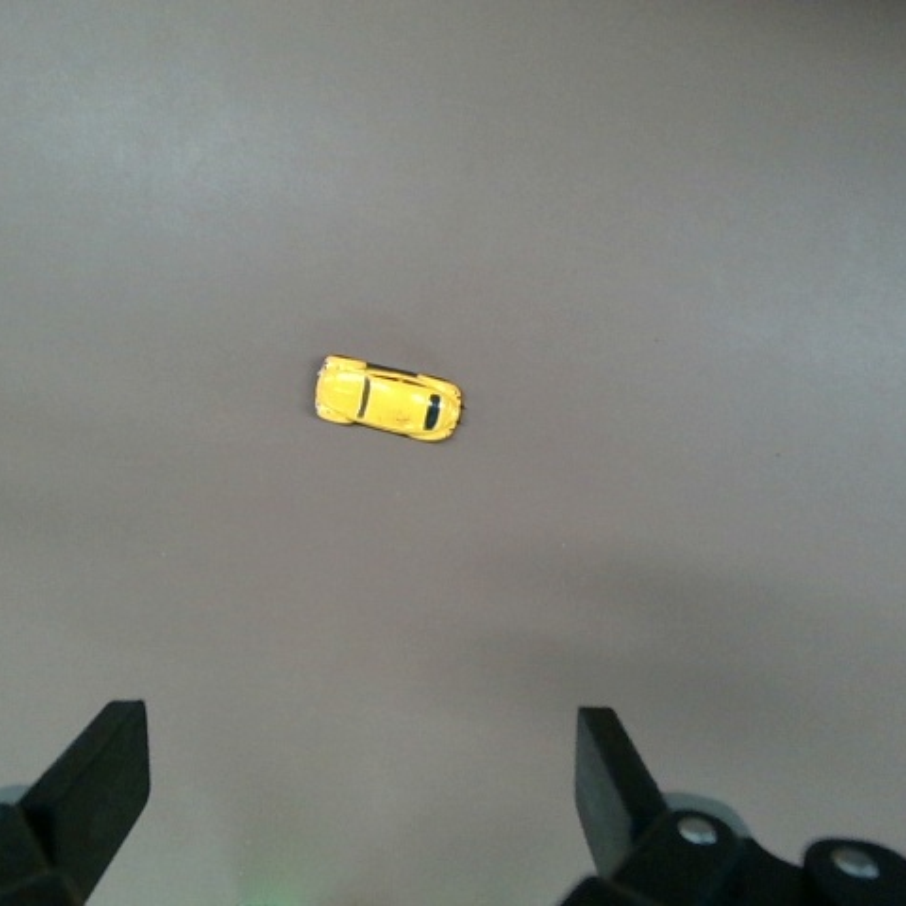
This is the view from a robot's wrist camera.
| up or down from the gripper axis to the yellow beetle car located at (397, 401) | up |
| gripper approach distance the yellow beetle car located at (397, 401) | 36 centimeters |
